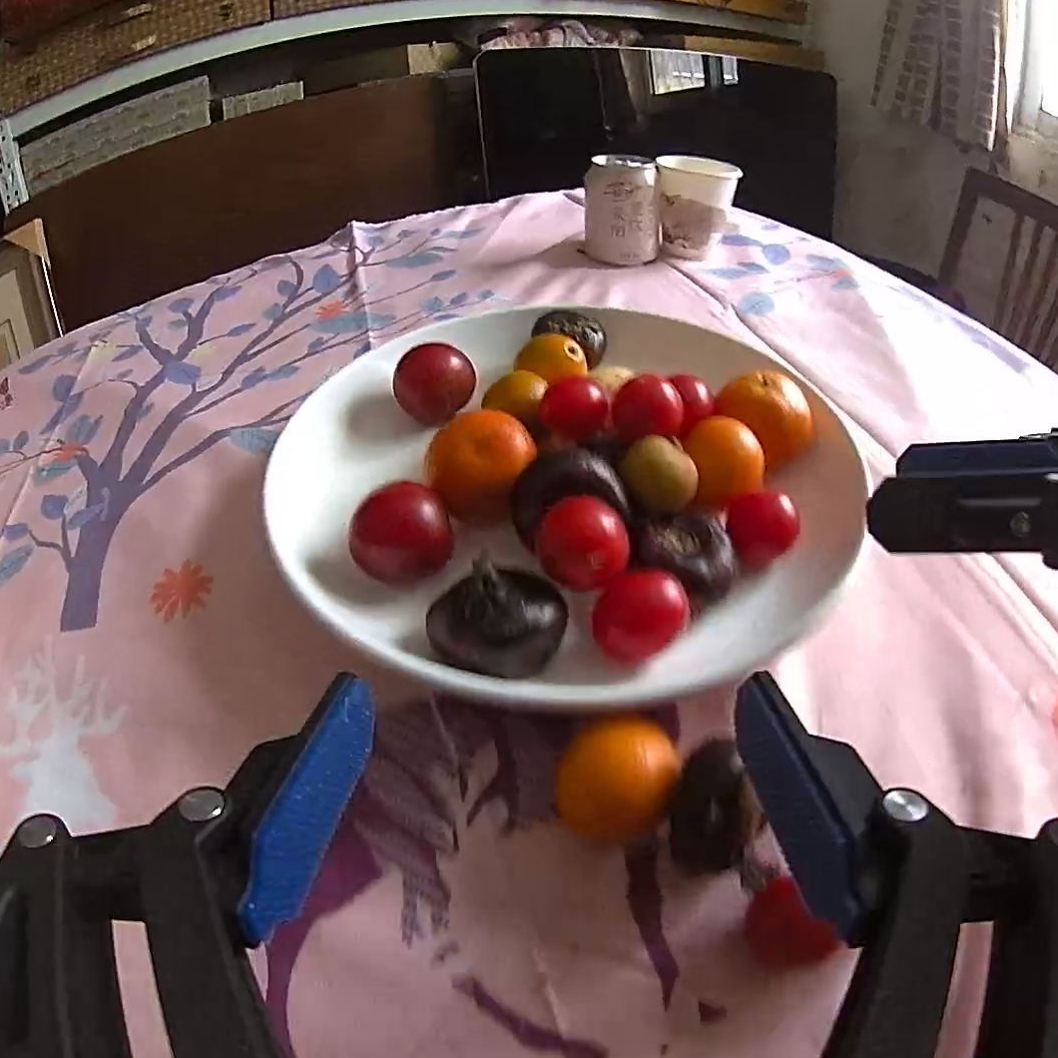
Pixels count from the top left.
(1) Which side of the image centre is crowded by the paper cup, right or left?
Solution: right
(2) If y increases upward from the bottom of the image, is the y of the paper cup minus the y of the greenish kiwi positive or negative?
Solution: positive
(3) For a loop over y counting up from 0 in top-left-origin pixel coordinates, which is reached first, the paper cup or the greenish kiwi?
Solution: the paper cup
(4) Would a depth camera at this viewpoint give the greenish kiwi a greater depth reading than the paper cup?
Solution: no
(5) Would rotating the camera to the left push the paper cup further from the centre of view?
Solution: yes
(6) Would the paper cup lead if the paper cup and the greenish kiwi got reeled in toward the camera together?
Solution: no
